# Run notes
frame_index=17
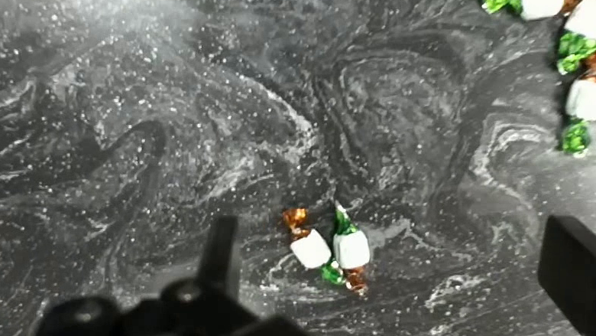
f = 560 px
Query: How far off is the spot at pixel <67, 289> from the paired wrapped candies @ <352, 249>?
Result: 7.1 inches
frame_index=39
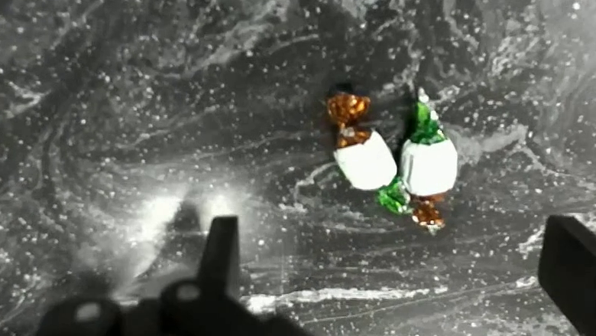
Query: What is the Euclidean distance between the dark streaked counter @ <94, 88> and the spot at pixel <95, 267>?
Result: 3.5 inches
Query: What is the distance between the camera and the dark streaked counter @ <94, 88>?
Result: 8.2 inches
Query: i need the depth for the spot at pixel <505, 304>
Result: 10.8 inches
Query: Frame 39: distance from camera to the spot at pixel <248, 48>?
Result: 8.0 inches
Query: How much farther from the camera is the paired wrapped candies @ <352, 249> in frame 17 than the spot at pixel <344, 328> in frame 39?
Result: 2.6 inches
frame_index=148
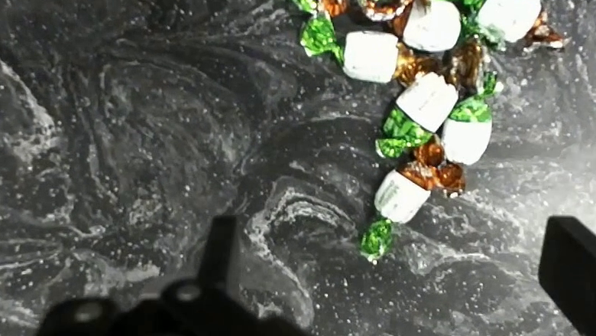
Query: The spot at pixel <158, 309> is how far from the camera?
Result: 4.4 inches
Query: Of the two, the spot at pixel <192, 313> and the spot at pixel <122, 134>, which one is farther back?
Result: The spot at pixel <122, 134>
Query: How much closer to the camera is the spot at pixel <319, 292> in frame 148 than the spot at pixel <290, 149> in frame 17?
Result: 1.9 inches
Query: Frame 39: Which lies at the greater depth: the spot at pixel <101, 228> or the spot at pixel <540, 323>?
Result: The spot at pixel <540, 323>
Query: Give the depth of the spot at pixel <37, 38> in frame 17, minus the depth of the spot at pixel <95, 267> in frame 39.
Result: 2.1 inches
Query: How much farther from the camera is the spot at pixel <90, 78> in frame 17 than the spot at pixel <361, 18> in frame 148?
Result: 3.1 inches
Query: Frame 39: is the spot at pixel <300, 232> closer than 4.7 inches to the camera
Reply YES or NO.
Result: NO
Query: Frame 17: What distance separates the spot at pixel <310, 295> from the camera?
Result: 14.3 inches
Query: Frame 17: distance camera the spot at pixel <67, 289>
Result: 13.7 inches
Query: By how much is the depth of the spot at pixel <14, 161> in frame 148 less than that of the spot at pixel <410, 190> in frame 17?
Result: 3.5 inches
